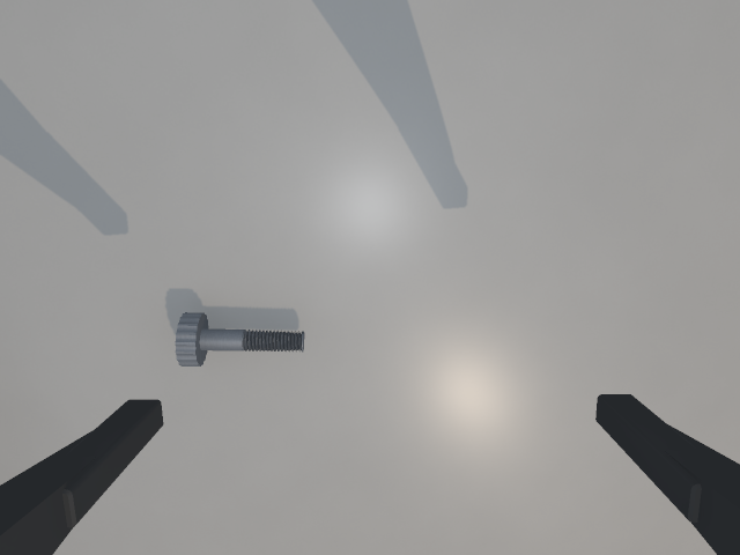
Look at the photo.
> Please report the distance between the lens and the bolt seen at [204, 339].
roughly 17.3cm
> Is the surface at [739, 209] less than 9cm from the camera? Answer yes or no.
no
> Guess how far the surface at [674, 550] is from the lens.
roughly 22.8cm
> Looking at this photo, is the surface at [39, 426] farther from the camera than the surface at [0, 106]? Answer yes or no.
yes
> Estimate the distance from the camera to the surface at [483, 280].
roughly 18.9cm
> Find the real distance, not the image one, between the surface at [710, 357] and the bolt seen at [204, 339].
roughly 20.4cm
